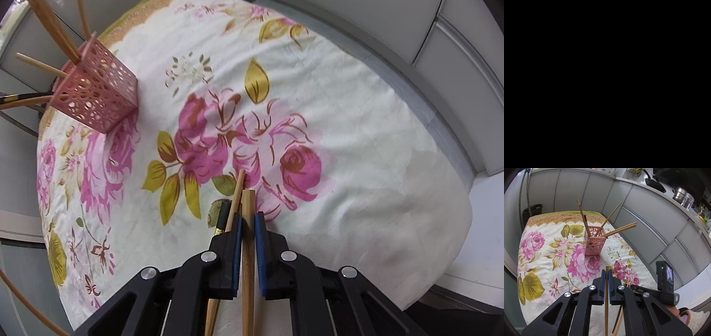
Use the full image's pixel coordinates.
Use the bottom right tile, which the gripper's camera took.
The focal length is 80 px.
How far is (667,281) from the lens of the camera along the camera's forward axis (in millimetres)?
133

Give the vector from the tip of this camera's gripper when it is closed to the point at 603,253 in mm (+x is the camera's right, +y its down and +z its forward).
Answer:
(-20, -30, 232)

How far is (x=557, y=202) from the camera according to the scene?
0.74m

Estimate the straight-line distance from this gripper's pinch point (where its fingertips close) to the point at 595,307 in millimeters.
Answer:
156

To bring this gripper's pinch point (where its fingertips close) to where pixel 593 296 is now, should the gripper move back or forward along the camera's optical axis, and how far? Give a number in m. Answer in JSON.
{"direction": "back", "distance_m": 0.060}

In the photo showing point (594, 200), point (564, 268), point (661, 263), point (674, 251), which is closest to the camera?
point (661, 263)

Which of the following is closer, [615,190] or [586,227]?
[586,227]

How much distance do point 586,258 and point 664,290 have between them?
289 millimetres

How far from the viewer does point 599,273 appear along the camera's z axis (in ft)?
0.96

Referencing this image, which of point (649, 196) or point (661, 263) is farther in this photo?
point (649, 196)

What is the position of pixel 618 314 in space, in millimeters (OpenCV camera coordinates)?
(38, 203, 203)

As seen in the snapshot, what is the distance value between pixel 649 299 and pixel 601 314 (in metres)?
0.21

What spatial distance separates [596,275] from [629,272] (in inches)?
6.02

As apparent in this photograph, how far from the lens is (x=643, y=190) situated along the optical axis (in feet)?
1.97

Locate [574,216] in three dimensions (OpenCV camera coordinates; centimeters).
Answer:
(-22.9, -25.2, 48.1)

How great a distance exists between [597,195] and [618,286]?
1.27m

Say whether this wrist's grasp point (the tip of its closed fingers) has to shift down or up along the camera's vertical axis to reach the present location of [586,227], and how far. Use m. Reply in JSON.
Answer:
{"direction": "up", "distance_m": 0.105}

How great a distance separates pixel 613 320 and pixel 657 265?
21.3cm

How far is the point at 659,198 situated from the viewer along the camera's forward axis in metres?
0.51

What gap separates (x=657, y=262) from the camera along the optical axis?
178mm

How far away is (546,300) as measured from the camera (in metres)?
0.15

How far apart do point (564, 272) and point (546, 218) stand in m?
0.40

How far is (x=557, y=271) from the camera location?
234mm

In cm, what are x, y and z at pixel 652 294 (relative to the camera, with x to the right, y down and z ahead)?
(9.9, 9.4, 13.7)

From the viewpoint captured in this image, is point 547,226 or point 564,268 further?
point 547,226

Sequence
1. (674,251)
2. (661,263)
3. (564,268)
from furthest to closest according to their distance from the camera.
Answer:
(674,251) > (564,268) > (661,263)

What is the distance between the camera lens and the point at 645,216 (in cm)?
69.6
